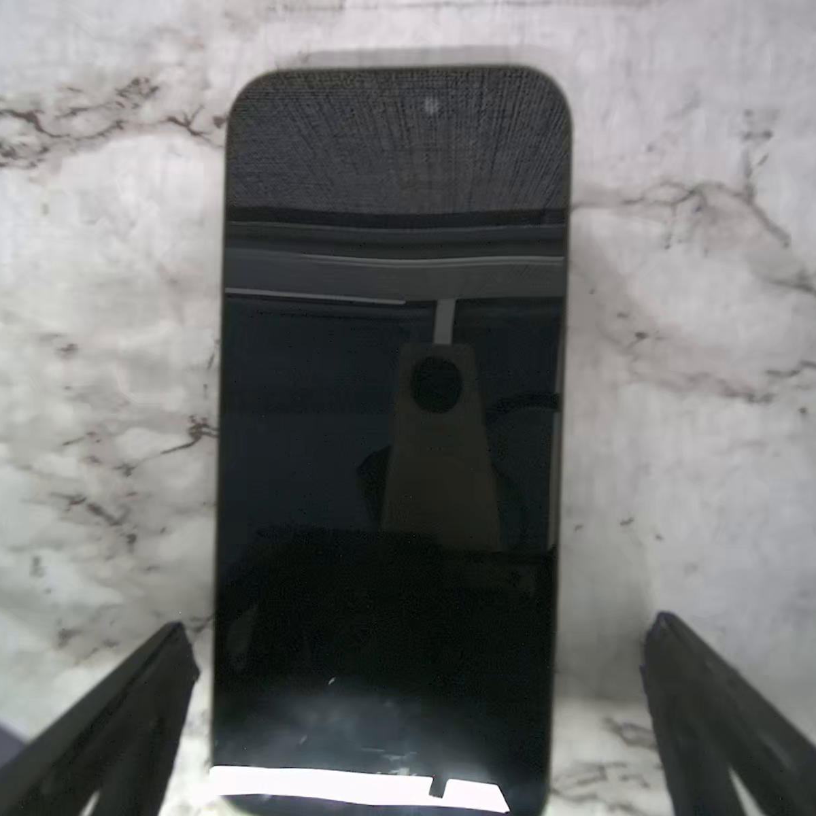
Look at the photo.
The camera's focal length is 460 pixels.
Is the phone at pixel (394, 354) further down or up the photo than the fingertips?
Up
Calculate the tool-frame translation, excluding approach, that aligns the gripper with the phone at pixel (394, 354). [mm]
Left: 0mm, up: 51mm
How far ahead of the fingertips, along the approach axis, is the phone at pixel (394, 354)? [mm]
Approx. 27mm
